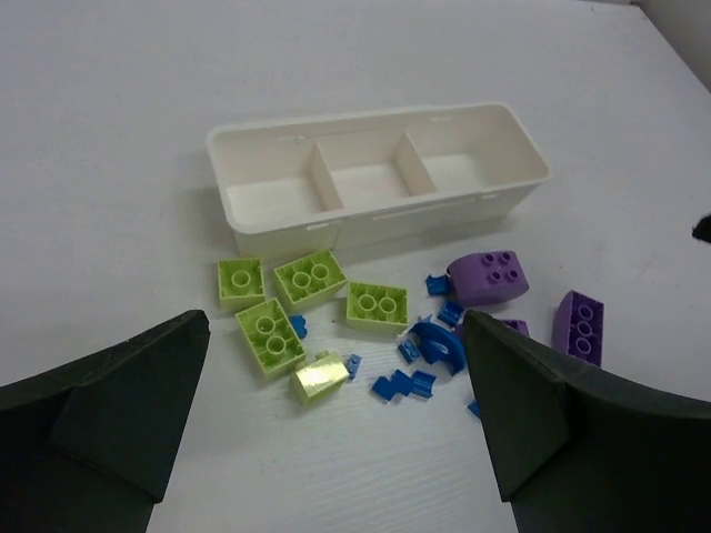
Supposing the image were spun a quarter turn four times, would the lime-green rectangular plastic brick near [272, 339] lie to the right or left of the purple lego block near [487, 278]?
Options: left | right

left

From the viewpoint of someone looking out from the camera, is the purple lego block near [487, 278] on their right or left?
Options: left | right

right

